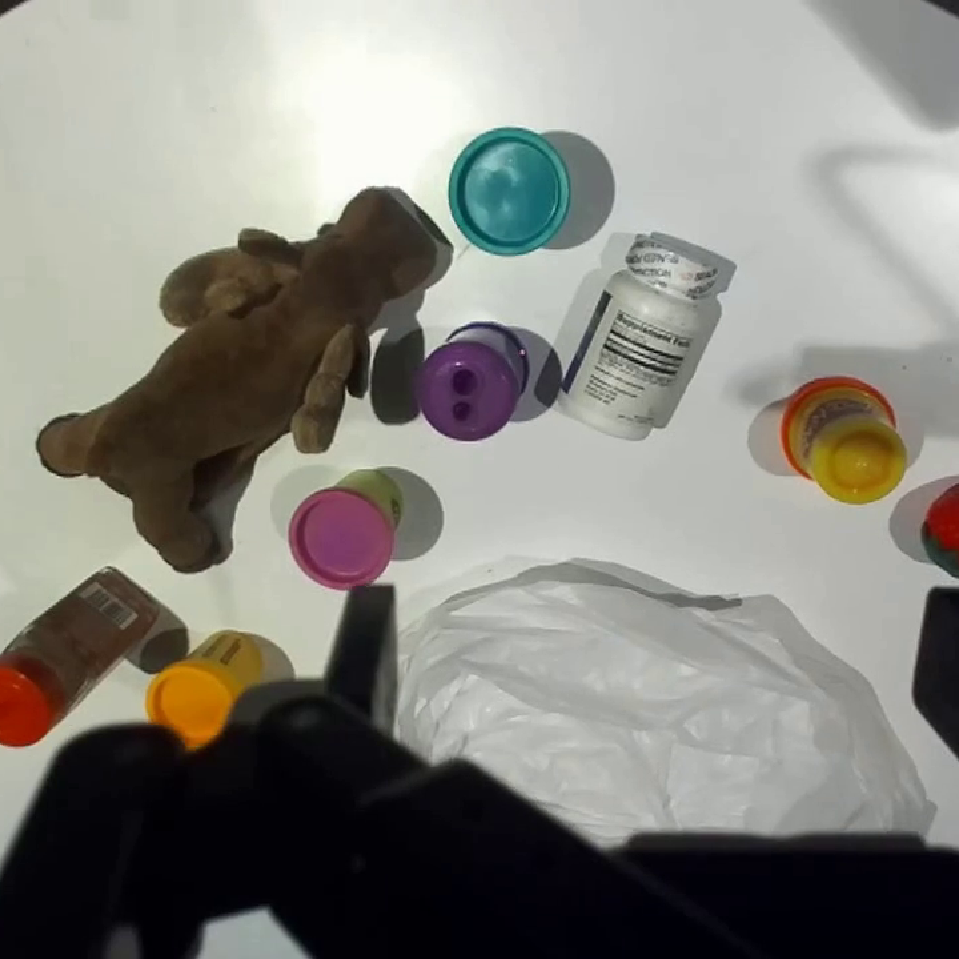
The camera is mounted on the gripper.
[INFO] the teal-lidded tub @ (509, 189) aperture needed: 5 centimeters
[INFO] sensor-to-red-capped spice jar distance: 48 centimeters
[INFO] camera-to-brown plush moose distance: 44 centimeters
[INFO] the orange tub @ (195, 691) vs the teal-lidded tub @ (509, 189) farther: the orange tub
[INFO] dist the teal-lidded tub @ (509, 189) to the purple container @ (470, 386): 8 centimeters
